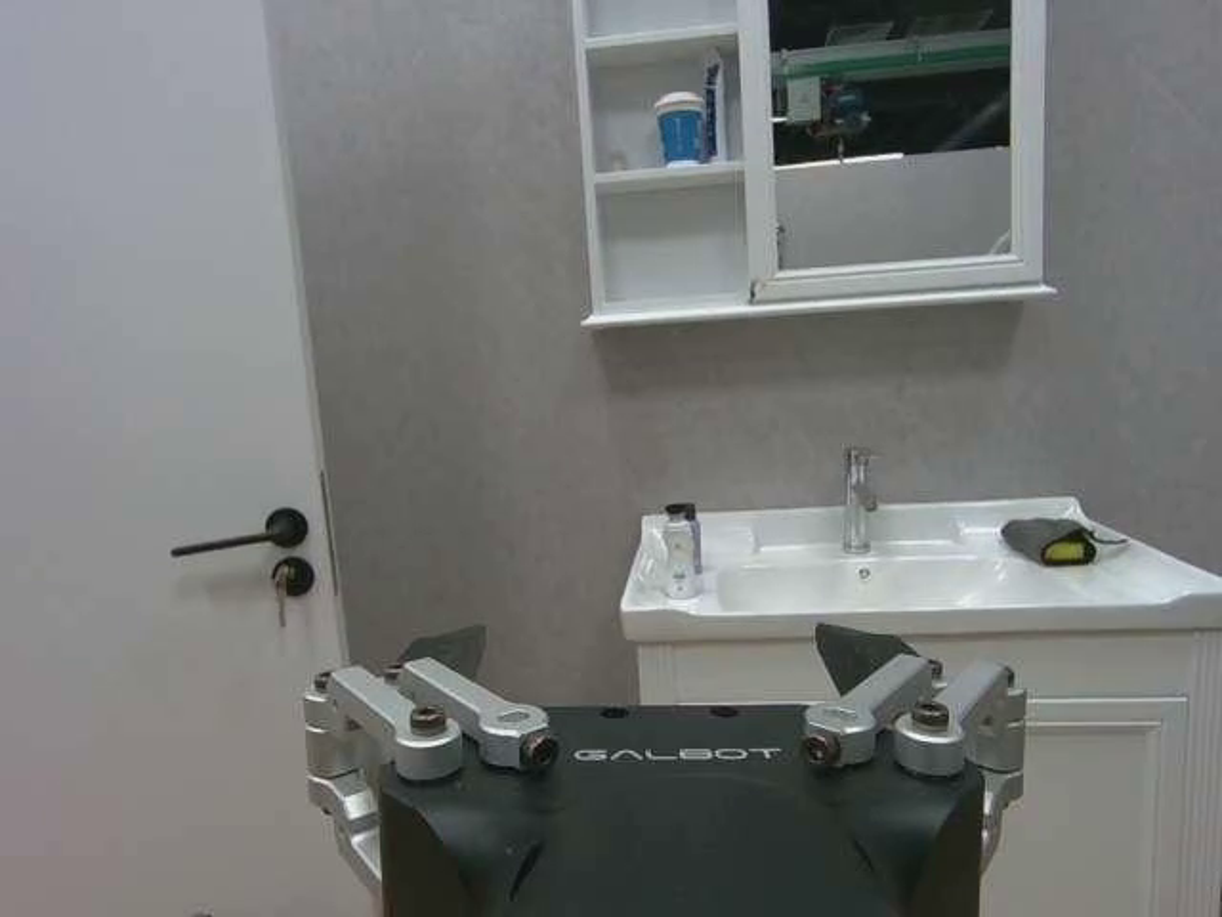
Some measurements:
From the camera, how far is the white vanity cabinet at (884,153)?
about 120 cm
